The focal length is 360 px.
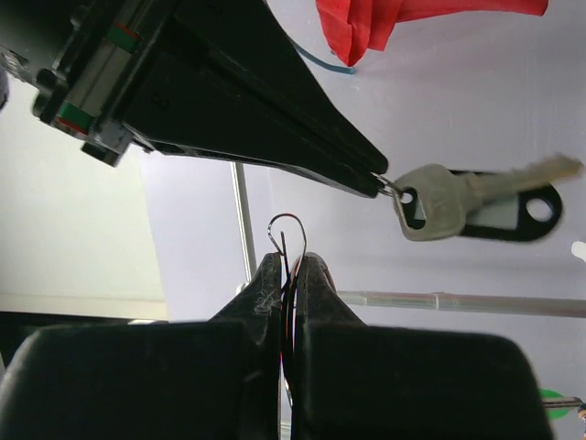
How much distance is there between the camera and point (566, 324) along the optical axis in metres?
0.642

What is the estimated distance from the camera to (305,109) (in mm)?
105

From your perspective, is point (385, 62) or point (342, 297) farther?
point (385, 62)

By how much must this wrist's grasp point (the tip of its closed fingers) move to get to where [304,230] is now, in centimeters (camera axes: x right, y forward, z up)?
(2.7, 62.8, -0.2)

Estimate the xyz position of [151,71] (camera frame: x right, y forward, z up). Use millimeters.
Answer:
(-36, 92, 39)

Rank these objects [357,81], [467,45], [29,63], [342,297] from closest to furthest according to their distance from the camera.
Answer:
[29,63], [342,297], [467,45], [357,81]

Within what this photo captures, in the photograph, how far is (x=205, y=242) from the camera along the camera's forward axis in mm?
880

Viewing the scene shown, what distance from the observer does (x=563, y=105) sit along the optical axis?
57.3cm

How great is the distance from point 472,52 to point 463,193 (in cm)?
61.8

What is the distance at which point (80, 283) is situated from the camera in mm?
1153

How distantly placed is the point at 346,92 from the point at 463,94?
0.206 metres

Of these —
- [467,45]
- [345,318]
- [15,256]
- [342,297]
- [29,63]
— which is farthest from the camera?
[15,256]

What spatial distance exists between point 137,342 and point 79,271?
1303mm

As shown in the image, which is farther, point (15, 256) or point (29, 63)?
point (15, 256)

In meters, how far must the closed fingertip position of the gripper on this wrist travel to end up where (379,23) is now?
0.492

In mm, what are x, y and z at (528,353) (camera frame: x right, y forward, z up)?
(448, 675, -250)

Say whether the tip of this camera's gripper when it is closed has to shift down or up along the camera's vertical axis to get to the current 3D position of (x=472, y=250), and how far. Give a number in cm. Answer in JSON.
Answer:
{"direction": "down", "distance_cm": 3.8}

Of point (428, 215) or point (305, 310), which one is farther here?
point (428, 215)

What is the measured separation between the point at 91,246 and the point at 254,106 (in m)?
1.170

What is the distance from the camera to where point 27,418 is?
0.030m

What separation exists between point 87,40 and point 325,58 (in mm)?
653

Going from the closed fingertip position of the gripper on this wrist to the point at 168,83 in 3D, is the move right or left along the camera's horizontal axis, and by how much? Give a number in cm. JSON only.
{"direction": "left", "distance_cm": 3.0}

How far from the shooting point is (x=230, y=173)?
806 millimetres

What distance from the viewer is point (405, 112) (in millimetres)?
655

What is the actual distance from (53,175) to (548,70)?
1251 millimetres

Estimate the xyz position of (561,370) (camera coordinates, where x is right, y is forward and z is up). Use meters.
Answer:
(0.502, 0.663, -0.278)

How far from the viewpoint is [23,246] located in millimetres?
1205
